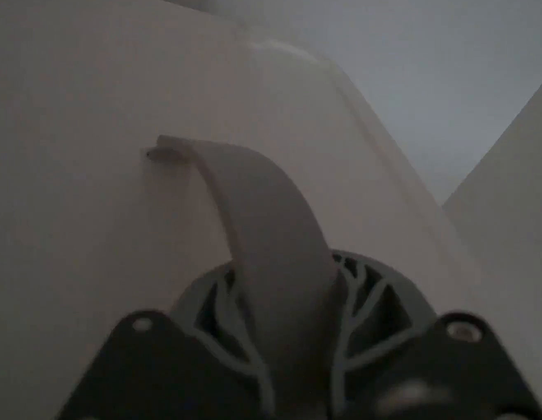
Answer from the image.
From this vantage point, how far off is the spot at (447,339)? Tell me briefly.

Estimated at 0.077 m.

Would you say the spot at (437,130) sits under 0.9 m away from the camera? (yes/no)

Yes.

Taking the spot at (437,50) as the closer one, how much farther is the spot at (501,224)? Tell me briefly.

0.115 m behind.

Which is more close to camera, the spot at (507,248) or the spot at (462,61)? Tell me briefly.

That's the spot at (462,61).

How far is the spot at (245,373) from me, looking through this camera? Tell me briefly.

It's roughly 0.075 m from the lens.

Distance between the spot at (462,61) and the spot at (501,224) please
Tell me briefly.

roughly 0.259 m

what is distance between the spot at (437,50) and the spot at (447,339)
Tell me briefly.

Looks like 0.475 m.

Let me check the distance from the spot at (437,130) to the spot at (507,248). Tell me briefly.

The distance is about 0.202 m.

